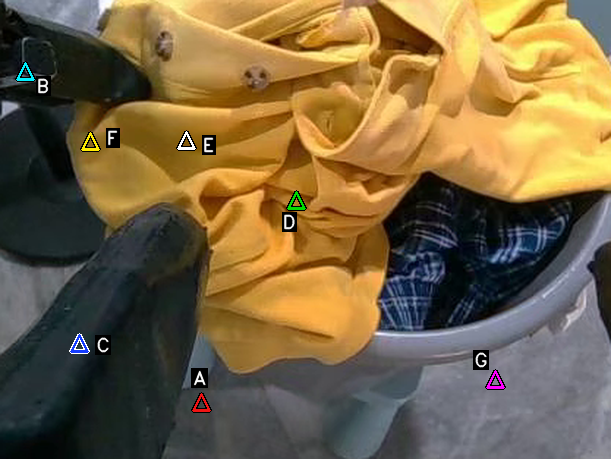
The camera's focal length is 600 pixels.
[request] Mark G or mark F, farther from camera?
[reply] Mark G sits farther back.
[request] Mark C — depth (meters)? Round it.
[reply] Estimated at 0.07 m.
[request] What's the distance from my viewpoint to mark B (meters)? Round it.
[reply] Approximately 0.23 m.
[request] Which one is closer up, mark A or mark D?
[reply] Mark D is closer to the camera.
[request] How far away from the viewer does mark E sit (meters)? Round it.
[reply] I'd say 0.28 m.
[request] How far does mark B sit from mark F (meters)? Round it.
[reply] The distance is about 0.07 m.
